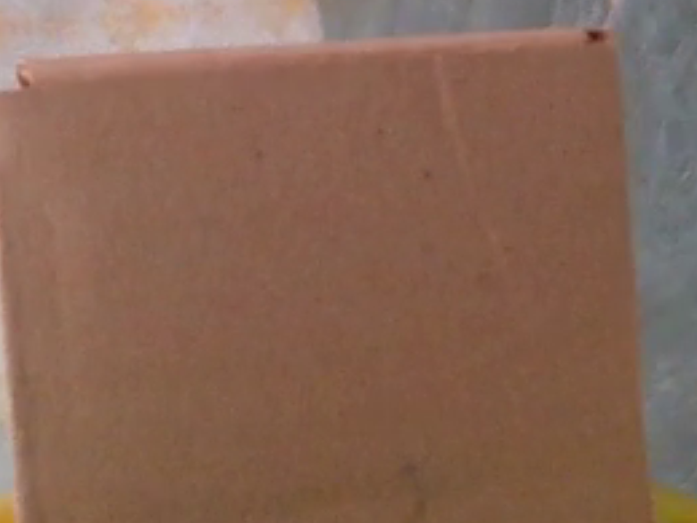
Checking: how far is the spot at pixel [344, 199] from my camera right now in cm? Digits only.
6.5
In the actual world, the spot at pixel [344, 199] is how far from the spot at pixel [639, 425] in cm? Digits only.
2.4
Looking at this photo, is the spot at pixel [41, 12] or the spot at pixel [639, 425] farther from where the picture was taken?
spot at pixel [41, 12]
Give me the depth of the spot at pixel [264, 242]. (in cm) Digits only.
6.5
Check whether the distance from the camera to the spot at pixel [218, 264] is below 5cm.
No
